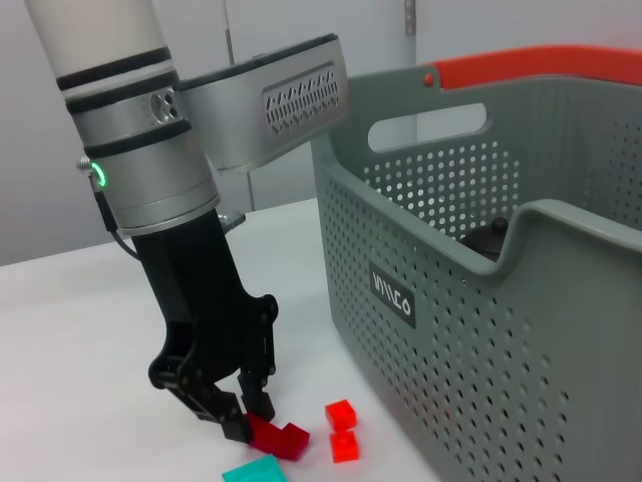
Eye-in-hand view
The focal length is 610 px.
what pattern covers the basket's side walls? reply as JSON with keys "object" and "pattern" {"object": "basket", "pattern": "rows of small round holes"}
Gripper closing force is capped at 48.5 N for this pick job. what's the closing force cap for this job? 48.5 N
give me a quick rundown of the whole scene A robot arm with a black gripper is reaching down to a white surface, at a dark red piece. Two small bright red cubes and a teal piece are close by. A large grey basket with an orange-red rim section stands on the right, with something dark inside it.
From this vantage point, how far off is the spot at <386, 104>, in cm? 47.6 cm
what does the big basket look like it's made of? It looks like molded plastic.
